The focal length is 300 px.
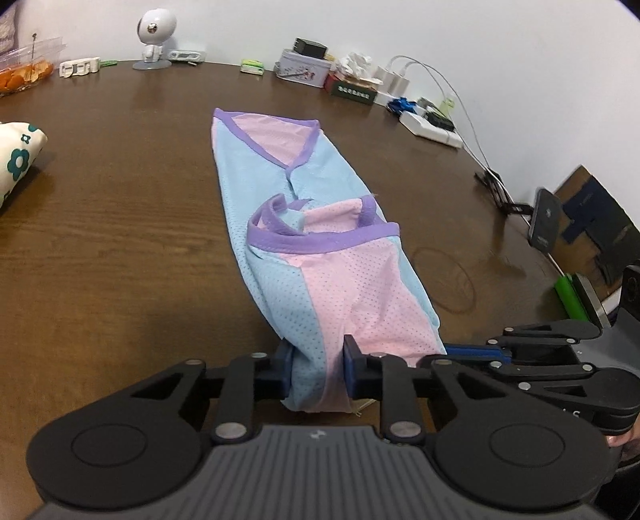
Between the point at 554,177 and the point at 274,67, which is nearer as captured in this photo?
the point at 274,67

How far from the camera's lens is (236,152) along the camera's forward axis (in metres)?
0.279

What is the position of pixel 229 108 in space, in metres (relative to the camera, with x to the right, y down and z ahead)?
(-0.126, -0.226, 0.359)

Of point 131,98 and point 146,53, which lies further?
point 146,53

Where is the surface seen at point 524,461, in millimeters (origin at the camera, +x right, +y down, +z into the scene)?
(42, 40, 41)

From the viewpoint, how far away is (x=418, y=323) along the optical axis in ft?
0.561

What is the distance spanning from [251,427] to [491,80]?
0.954m

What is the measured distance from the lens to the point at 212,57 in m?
0.515

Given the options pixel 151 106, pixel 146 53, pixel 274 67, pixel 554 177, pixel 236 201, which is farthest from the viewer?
pixel 554 177

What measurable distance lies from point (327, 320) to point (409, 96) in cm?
72.8

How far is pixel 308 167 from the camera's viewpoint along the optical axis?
29.3 centimetres

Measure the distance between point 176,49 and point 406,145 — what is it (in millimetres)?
550

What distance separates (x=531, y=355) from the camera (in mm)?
162

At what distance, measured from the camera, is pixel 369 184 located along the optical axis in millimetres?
329

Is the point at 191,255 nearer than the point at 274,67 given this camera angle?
Yes

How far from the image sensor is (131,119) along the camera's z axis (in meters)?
0.279

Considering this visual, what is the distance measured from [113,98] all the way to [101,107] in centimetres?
3.7

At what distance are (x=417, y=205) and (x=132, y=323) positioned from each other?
1.028ft

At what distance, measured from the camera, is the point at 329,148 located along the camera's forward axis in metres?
0.340

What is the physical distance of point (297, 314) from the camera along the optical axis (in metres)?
0.150

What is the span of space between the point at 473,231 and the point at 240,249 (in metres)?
0.297

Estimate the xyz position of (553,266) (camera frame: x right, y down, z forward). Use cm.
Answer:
(41.1, -0.6, 40.4)

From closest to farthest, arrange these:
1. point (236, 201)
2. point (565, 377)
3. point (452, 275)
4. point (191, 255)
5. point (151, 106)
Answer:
point (565, 377), point (191, 255), point (236, 201), point (452, 275), point (151, 106)
